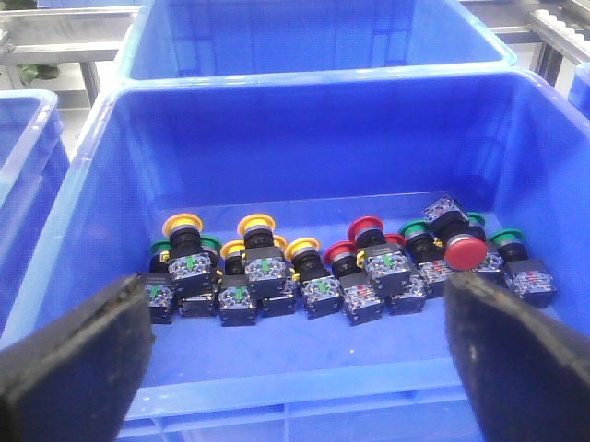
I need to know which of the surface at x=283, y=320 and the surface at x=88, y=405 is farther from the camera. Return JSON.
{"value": "surface at x=283, y=320"}
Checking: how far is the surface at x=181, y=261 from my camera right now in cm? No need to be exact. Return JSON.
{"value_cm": 41}
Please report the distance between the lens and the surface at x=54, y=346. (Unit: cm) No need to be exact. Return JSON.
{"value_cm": 7}
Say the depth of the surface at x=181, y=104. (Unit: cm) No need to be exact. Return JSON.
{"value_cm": 45}
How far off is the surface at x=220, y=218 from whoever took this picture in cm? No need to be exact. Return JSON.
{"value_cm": 53}
